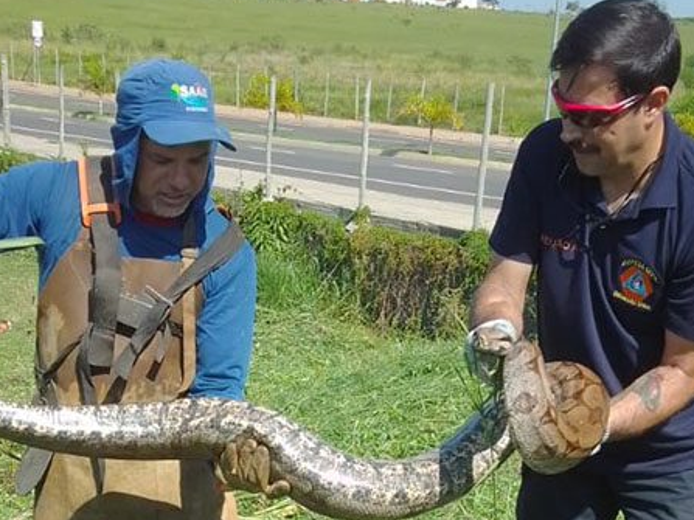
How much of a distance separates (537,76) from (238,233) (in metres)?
59.1

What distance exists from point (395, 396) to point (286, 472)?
4.71 meters

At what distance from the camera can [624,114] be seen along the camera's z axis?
2525mm

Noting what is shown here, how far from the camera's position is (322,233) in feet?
39.7

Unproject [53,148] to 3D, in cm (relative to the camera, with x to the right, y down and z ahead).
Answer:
(-751, -286, 2433)

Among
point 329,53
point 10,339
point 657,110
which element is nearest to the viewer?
point 657,110

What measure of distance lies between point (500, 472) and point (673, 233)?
3596 mm

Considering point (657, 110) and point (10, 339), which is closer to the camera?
point (657, 110)

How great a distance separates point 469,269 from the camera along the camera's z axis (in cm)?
1079

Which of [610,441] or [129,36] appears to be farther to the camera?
[129,36]

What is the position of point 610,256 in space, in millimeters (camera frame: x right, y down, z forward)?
(773, -9, 2778)

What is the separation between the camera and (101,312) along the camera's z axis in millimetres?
2811

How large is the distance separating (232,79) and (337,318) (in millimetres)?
41456

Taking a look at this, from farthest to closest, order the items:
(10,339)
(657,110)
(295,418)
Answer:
(10,339) > (295,418) > (657,110)

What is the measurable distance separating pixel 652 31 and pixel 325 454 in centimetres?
149

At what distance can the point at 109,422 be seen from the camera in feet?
8.95

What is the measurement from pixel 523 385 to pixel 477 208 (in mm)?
10618

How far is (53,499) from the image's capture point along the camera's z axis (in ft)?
9.96

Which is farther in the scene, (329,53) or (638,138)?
(329,53)

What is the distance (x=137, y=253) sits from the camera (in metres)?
2.91

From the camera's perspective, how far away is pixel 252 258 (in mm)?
3077

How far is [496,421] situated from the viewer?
2732 millimetres

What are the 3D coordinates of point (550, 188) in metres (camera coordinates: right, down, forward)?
(0.63, -0.22, 2.92)
